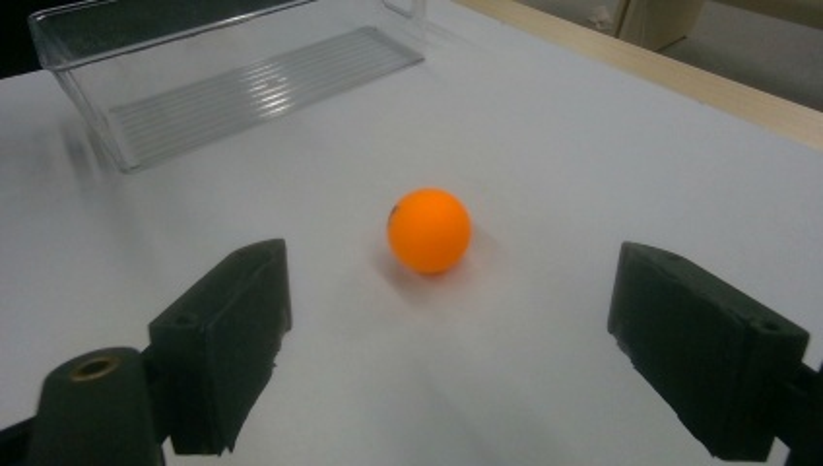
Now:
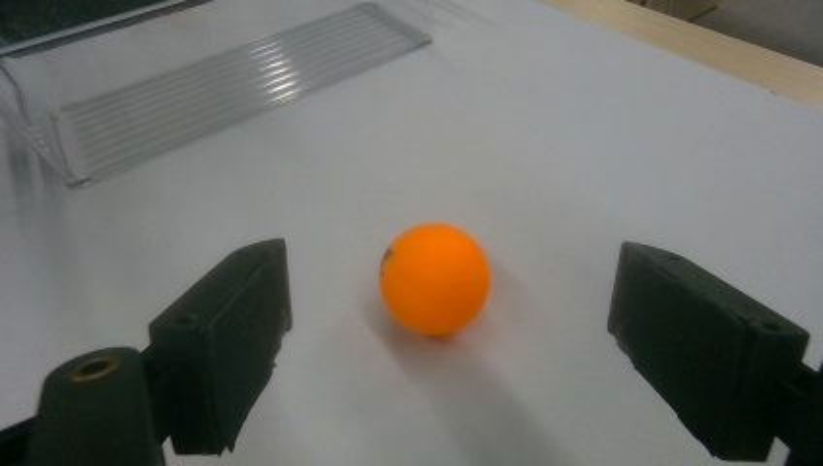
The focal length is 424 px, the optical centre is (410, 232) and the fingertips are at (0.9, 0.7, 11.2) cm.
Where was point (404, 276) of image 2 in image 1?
[407, 226]
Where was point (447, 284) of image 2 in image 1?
[440, 230]
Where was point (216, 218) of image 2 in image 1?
[248, 197]
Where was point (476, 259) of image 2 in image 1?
[462, 216]
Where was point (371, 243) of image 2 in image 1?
[378, 213]
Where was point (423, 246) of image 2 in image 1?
[423, 204]
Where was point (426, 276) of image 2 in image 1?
[424, 223]
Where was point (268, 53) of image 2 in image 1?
[286, 67]
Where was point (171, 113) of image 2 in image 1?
[205, 115]
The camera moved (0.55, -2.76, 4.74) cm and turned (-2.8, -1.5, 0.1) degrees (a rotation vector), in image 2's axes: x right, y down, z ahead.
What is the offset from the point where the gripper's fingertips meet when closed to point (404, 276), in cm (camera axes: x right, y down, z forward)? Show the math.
Same point in image 1: (407, 226)
Lens distortion: small
Without the rotation = (407, 226) rotated by (2.8, 1.5, -0.1) degrees = (418, 205)
Disparity in y = 205 - 276 = -71 px
Pixels from centre = 205 - 232 = -27 px
Depth = (focal length * move down - pixels from centre * move ahead) / disparity = (424 * (-2.76) - (-27) * 4.74) / (-71) = (-1170.24 - (-127.98)) / (-71) = -1042.26 / (-71) = 14.7 cm
Right of the camera = (x - centre x) * depth / focal length = (404 - 410) * 14.7 / 424 = -0.2 cm
Down from the camera = (y - centre y) * depth / focal length = (276 - 232) * 14.7 / 424 = 1.5 cm
From the fingertips = (right, down, depth) - fingertips = (-0.2, 1.5, 14.7) - (0.9, 0.7, 11.2) = (-1.1, 0.8, 3.5) cm
Between the fingers? no
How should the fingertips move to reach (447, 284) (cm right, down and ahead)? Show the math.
Same point in image 1: (440, 230)
Lens distortion: small
Without the rotation = (440, 230) rotated by (2.8, 1.5, -0.1) degrees = (451, 209)
Disparity in y = 209 - 284 = -75 px
Pixels from centre = 209 - 232 = -23 px
Depth = (focal length * move down - pixels from centre * move ahead) / disparity = (424 * (-2.76) - (-23) * 4.74) / (-75) = (-1170.24 - (-109.02)) / (-75) = -1061.22 / (-75) = 14.1 cm
Right of the camera = (x - centre x) * depth / focal length = (447 - 410) * 14.1 / 424 = 1.2 cm
Down from the camera = (y - centre y) * depth / focal length = (284 - 232) * 14.1 / 424 = 1.7 cm
From the fingertips = (right, down, depth) - fingertips = (1.2, 1.7, 14.1) - (0.9, 0.7, 11.2) = (0.3, 1.0, 2.9) cm
Between the fingers? no
